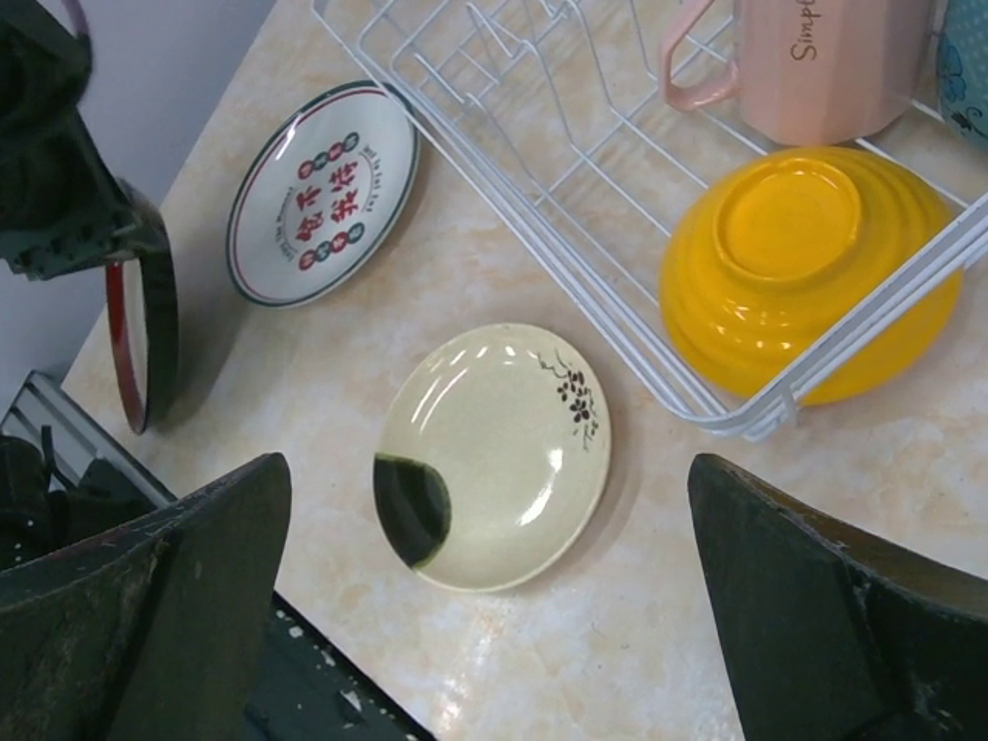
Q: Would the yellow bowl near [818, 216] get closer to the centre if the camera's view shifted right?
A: yes
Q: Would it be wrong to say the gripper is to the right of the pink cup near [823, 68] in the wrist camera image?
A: yes
